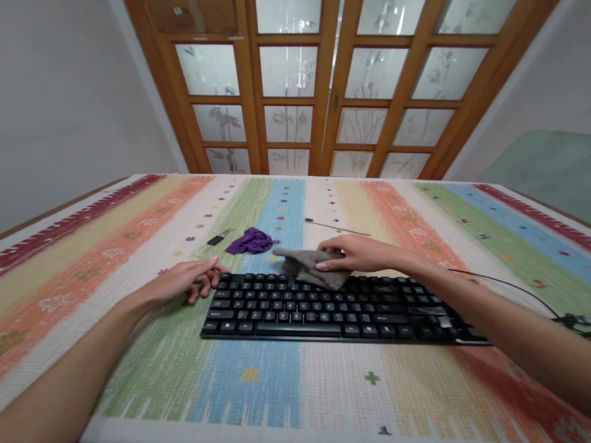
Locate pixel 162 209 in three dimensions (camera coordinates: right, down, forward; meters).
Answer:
(-0.374, -0.042, 0.603)

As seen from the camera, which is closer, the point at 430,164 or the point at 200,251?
the point at 200,251

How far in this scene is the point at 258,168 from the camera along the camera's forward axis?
2236mm

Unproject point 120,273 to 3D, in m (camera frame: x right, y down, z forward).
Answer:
(-0.326, 0.129, 0.385)

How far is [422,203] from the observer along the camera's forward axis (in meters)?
0.692

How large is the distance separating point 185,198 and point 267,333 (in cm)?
58.1

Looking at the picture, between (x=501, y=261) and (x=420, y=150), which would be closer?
(x=501, y=261)

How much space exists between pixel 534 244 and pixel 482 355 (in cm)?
42.9

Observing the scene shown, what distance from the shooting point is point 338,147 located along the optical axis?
7.022 feet

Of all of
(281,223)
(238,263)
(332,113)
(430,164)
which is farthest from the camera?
(430,164)

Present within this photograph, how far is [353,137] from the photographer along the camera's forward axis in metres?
2.027

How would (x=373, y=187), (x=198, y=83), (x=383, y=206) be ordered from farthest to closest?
1. (x=198, y=83)
2. (x=373, y=187)
3. (x=383, y=206)

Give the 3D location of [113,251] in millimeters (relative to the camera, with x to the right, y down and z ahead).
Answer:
(-383, 85, 439)

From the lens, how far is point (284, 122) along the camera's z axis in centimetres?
195.7

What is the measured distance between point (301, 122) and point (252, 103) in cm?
43.7

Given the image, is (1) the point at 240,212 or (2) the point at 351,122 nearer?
(1) the point at 240,212

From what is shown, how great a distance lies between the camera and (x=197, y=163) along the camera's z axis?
2.203 m

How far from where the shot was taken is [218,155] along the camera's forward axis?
7.142 feet

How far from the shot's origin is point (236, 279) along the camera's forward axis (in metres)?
0.348

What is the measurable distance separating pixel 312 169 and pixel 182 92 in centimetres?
132.0

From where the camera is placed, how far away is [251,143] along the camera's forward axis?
2055mm

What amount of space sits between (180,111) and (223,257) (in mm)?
2111

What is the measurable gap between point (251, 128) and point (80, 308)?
205.4cm
